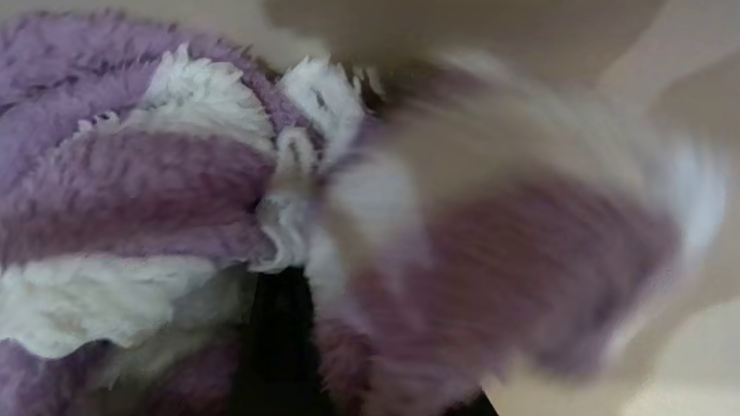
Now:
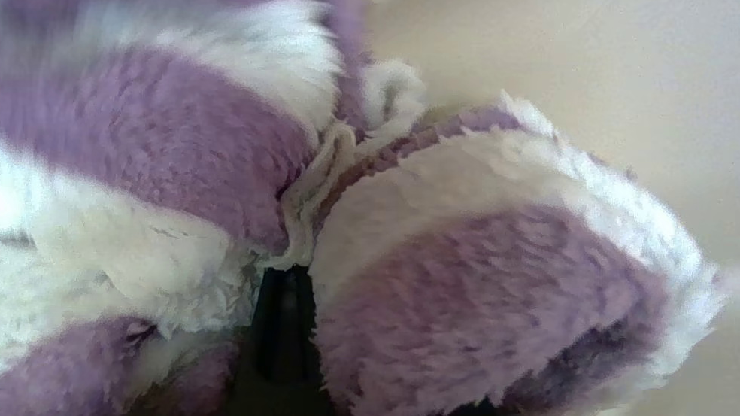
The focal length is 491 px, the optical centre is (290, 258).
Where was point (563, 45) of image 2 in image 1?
out of view
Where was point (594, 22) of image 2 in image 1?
out of view
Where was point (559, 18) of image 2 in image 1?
out of view
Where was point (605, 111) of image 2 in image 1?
out of view
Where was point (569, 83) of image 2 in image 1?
out of view
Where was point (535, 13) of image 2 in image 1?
out of view
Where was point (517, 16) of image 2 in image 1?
out of view
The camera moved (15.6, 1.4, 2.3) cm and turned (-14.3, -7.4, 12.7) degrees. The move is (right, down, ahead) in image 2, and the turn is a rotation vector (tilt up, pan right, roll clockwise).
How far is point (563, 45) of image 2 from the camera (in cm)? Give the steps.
In image 1: out of view, so can't triangulate
Estimated depth ≈ 11.1 cm
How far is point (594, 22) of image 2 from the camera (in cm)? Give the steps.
In image 1: out of view, so can't triangulate
Estimated depth ≈ 10.9 cm
